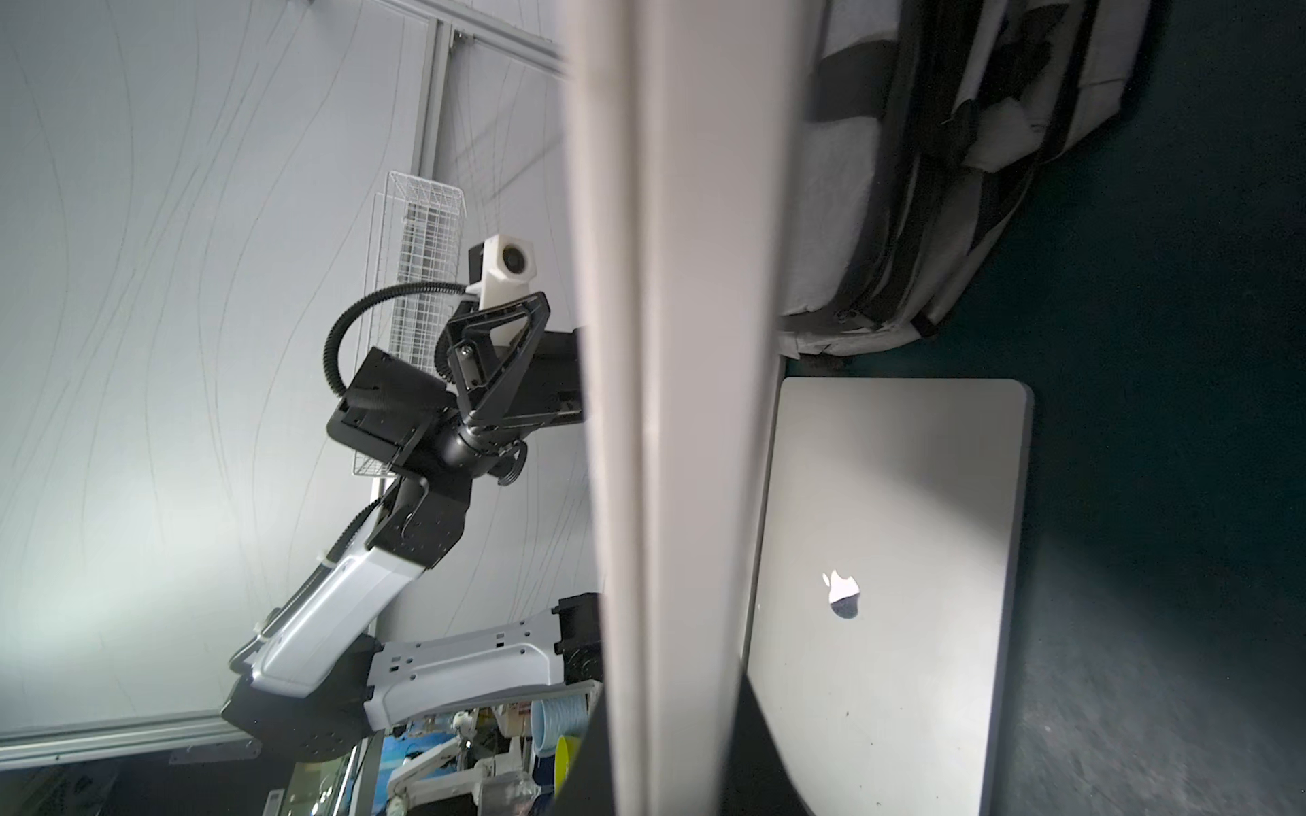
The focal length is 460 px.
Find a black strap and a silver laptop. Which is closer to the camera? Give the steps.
Black strap: pixel (854, 75), depth: about 26.8 cm
Silver laptop: pixel (886, 565), depth: about 30.7 cm
Compare the depths: 26.8 < 30.7
Closer to the camera: black strap
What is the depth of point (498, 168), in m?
0.76
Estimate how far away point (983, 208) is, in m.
0.26
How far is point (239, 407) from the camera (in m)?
0.65
